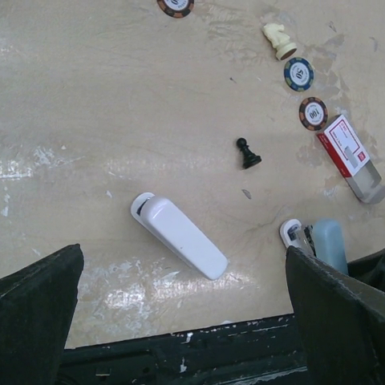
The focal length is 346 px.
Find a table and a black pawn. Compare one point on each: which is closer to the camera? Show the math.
Table: at (58, 120), depth ≈ 31.2 cm
Black pawn: at (248, 153), depth ≈ 36.7 cm
Depths: 31.2 < 36.7
Closer: table
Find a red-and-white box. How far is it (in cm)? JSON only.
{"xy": [346, 146], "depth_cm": 40.9}
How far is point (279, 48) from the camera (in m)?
0.381
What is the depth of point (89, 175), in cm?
32.1
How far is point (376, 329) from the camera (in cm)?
7.3
